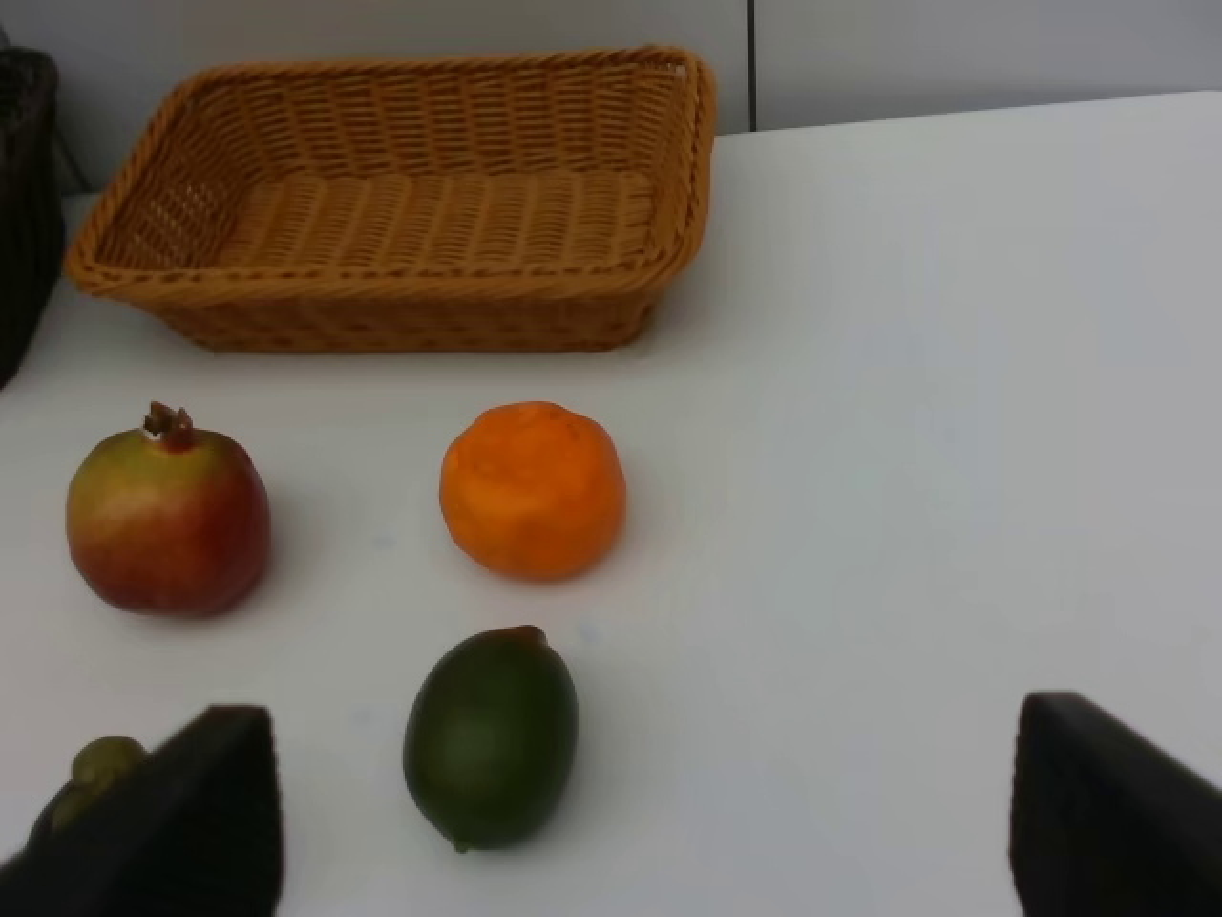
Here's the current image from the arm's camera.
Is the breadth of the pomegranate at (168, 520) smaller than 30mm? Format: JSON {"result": false}
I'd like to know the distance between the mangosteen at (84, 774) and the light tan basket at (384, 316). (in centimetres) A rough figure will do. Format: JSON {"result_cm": 24}
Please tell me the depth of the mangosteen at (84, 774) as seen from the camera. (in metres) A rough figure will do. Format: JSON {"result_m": 0.36}
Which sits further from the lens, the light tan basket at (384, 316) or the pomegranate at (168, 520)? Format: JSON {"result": "light tan basket"}
